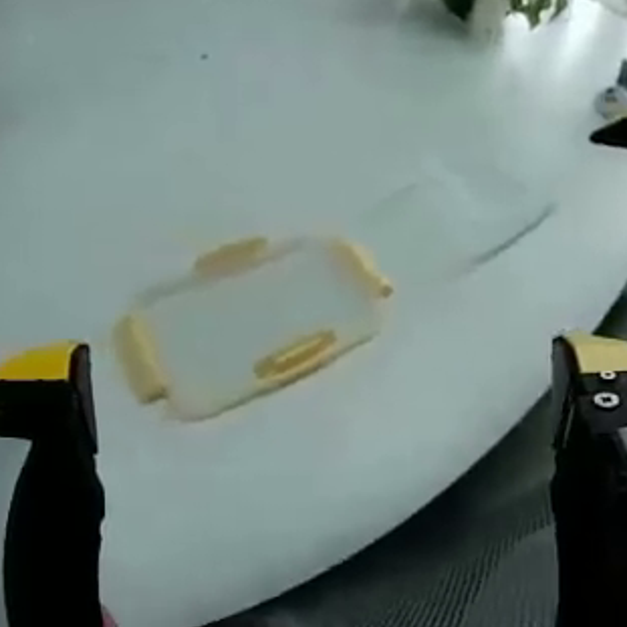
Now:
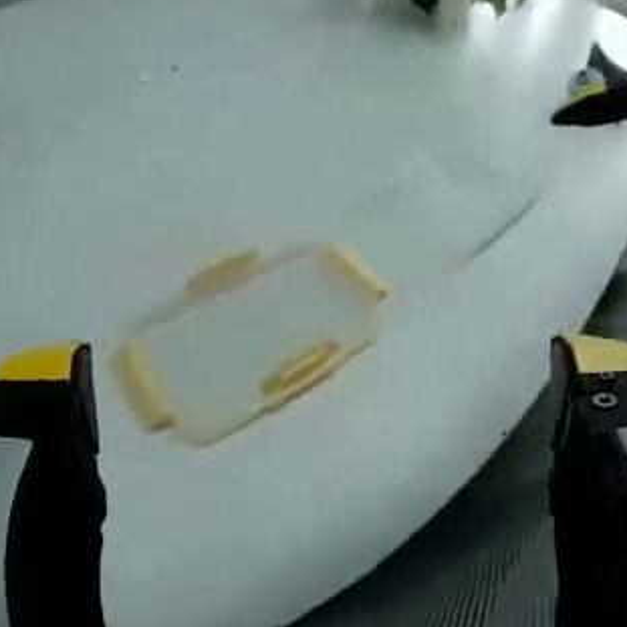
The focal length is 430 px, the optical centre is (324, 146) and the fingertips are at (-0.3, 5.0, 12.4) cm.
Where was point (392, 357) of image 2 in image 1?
[392, 354]
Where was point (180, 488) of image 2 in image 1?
[167, 461]
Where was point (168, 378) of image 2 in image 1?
[167, 351]
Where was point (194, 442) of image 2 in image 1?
[187, 417]
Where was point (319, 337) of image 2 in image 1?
[317, 327]
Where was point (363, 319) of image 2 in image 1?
[366, 314]
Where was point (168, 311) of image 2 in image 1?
[176, 286]
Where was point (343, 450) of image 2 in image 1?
[332, 439]
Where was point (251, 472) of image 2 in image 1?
[243, 453]
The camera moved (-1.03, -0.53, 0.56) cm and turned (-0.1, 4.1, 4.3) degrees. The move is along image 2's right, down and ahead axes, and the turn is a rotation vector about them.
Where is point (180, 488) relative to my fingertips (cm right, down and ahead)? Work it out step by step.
In image 1: (167, 461)
Lens distortion: too large to triangulate
Estimated depth ≈ 18.5 cm
Right of the camera ≈ -8.6 cm
Down from the camera ≈ 20.5 cm
From the fingertips = (right, down, depth) - fingertips = (-8.6, 20.5, 18.5) - (-0.3, 5.0, 12.4) = (-8.3, 15.5, 6.1) cm
Is that point where the fingertips would close? no
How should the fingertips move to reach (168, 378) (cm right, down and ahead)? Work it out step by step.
In image 1: (167, 351)
Lens distortion: too large to triangulate
Estimated depth ≈ 24.5 cm
Right of the camera ≈ -10.5 cm
Down from the camera ≈ 15.5 cm
From the fingertips = (right, down, depth) - fingertips = (-10.5, 15.5, 24.5) - (-0.3, 5.0, 12.4) = (-10.2, 10.5, 12.1) cm
Is that point where the fingertips would close? no
